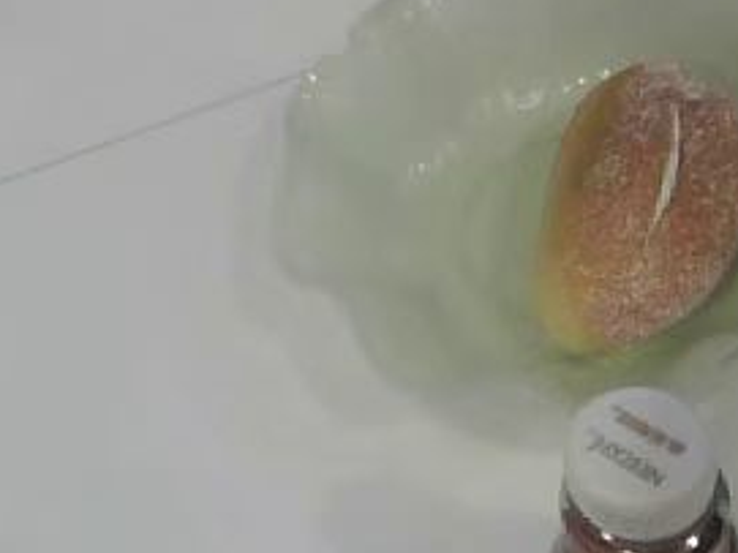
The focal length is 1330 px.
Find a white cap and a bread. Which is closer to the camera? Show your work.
White cap: at (638, 467), depth ~ 29.4 cm
Bread: at (654, 183), depth ~ 44.6 cm
Depths: 29.4 < 44.6
Closer: white cap
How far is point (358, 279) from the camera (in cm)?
49.7
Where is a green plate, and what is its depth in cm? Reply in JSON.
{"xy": [426, 129], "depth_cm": 54.8}
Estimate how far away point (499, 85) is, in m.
0.550
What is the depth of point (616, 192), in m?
0.449
